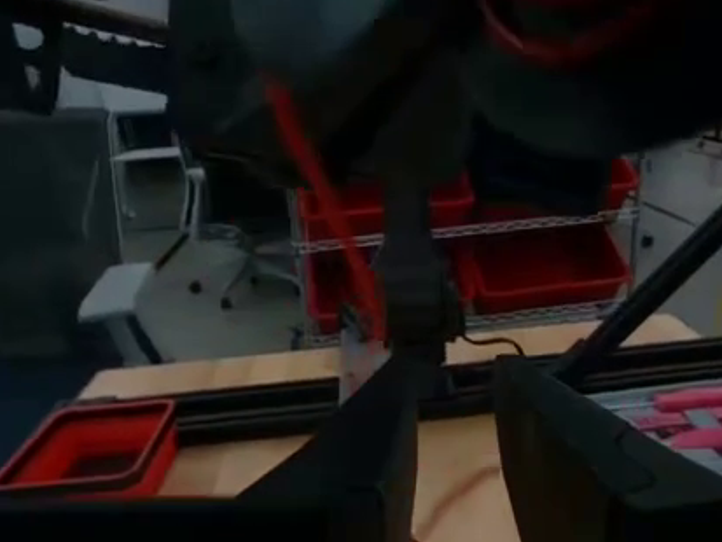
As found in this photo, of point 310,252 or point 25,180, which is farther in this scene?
point 310,252

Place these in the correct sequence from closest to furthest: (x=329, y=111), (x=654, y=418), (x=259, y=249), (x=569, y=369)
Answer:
(x=329, y=111) → (x=654, y=418) → (x=569, y=369) → (x=259, y=249)

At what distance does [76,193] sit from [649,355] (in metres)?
1.246

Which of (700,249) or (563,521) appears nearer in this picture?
(563,521)

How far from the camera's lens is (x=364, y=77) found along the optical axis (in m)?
0.103

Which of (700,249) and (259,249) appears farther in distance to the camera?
(259,249)

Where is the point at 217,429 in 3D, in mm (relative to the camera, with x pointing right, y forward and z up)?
(-138, 558, -154)

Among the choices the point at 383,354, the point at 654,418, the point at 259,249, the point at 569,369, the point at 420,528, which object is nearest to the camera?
the point at 420,528

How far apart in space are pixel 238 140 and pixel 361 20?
0.149ft

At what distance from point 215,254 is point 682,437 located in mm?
3485

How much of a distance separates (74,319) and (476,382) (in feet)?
3.789

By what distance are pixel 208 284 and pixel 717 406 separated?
10.482 feet

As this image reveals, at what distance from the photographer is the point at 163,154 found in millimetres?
4722

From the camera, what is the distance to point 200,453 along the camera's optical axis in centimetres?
54.4

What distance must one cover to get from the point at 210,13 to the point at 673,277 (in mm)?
513

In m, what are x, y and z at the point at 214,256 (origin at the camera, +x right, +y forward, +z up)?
(-0.928, 3.698, 0.094)

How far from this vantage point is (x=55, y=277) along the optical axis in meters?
1.383

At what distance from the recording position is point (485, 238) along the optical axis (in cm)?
213.1

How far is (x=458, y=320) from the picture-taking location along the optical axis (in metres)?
0.550

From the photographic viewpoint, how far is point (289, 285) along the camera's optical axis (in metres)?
3.319

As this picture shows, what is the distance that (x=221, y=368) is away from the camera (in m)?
0.707

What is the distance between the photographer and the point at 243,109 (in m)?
0.119

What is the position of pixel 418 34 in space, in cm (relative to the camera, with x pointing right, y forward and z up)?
(1.0, 9.2, 3.8)
